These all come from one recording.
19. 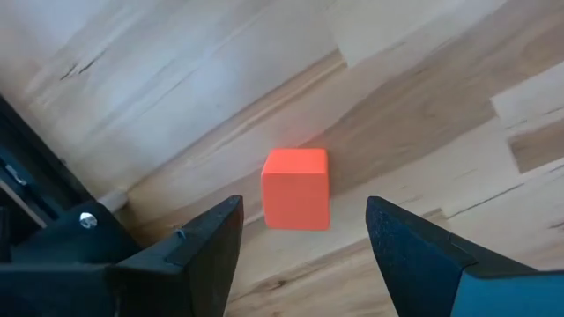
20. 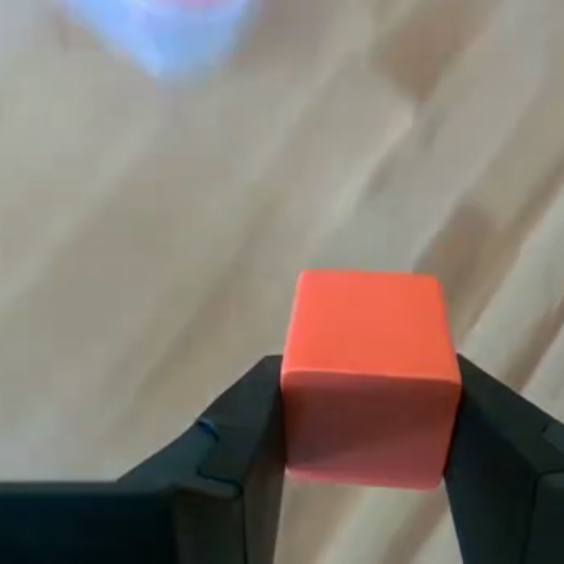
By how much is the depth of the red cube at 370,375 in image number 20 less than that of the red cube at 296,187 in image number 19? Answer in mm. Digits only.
40
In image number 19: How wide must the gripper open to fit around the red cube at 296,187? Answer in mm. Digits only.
30
